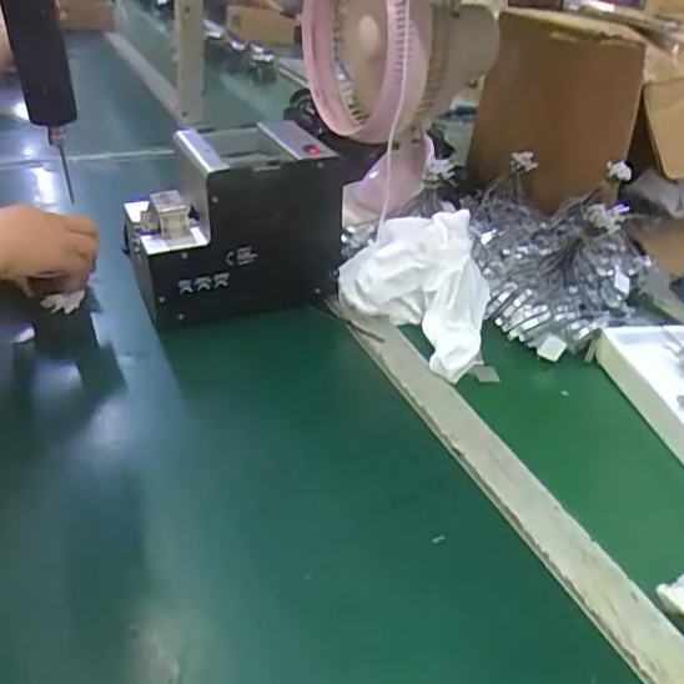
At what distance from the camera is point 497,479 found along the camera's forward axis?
50.3cm

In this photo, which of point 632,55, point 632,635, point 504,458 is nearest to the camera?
point 632,635

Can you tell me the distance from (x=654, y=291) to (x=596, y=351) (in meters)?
0.185

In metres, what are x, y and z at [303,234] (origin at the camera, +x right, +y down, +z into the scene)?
(-0.035, -0.099, 0.641)

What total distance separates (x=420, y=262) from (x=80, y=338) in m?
0.333

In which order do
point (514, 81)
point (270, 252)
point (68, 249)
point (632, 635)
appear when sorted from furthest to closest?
point (514, 81) → point (270, 252) → point (68, 249) → point (632, 635)

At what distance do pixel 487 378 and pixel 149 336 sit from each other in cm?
30.5

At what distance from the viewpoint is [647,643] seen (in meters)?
0.390

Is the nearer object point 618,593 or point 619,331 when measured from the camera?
point 618,593

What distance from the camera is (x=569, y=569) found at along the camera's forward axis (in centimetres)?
43.5

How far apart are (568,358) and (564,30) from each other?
19.22 inches

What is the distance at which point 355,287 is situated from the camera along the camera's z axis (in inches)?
27.05

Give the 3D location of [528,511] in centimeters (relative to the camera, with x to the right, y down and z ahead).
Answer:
(12.6, 11.4, 47.5)

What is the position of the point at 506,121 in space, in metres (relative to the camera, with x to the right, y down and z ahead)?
(0.253, -0.340, 1.084)

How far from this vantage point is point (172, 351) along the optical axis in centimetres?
61.7

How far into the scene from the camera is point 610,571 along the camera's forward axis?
0.436 meters

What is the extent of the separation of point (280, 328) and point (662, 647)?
0.394 metres

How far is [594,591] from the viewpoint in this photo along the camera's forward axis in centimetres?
42.2

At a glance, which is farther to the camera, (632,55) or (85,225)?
(632,55)

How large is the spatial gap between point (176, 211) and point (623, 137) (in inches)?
21.79

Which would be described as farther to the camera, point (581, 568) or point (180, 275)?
point (180, 275)

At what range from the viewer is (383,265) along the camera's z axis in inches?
26.19

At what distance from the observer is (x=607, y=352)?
2.132 ft
